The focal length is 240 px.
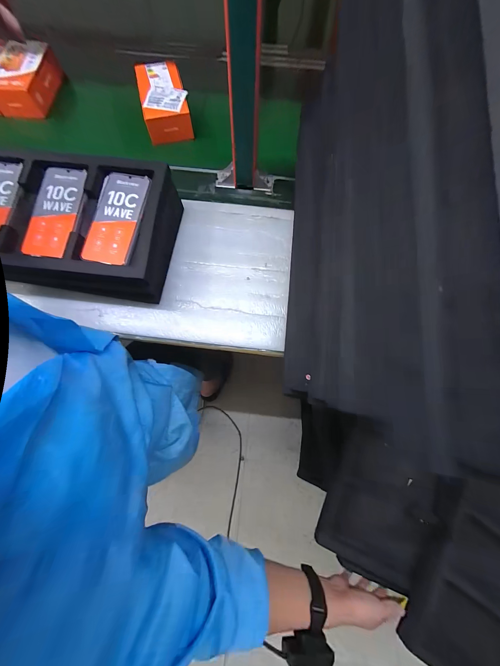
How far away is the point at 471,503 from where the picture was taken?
18.65 inches

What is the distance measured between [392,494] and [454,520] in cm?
10.9

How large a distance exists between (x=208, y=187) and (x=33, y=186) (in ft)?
1.071

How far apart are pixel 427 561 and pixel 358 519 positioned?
0.130 meters

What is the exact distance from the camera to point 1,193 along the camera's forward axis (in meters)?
0.425

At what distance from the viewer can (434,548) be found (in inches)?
18.16

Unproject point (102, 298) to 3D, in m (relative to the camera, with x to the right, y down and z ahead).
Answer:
(-0.287, -0.067, 0.469)

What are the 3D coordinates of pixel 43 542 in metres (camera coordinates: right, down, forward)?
(-0.136, 0.139, 0.159)

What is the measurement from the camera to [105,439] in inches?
9.98

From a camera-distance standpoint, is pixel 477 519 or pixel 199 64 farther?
pixel 199 64

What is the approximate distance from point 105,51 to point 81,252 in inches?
33.30

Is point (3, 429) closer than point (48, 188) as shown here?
Yes

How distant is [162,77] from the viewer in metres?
0.569

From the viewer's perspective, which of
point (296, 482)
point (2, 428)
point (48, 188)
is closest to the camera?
point (2, 428)

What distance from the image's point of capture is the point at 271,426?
109.8 centimetres

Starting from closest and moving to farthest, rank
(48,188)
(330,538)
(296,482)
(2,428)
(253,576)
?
(2,428), (253,576), (48,188), (330,538), (296,482)

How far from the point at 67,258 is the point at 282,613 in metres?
0.633

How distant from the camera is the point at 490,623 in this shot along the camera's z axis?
0.439 metres

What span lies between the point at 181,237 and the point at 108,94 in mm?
780

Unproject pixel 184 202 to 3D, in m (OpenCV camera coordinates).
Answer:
(-0.141, -0.282, 0.519)

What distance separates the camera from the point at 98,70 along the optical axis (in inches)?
31.30

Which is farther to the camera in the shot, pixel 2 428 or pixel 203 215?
pixel 203 215

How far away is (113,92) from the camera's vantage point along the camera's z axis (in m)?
0.819
